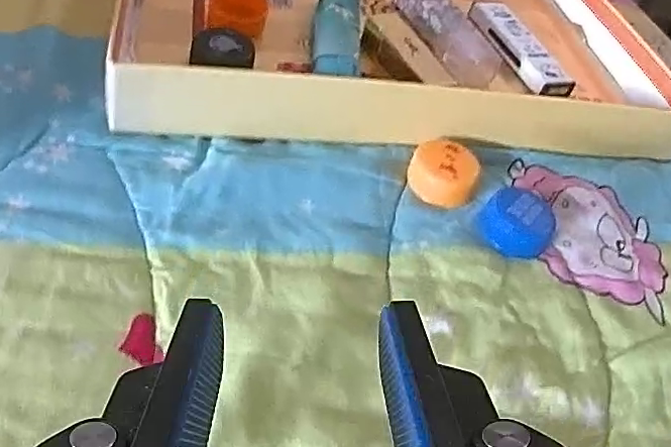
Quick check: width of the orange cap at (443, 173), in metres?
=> The real-world width of the orange cap at (443, 173) is close to 0.03 metres.
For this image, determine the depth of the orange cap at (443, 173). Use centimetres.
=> The orange cap at (443, 173) is at a depth of 25 centimetres.
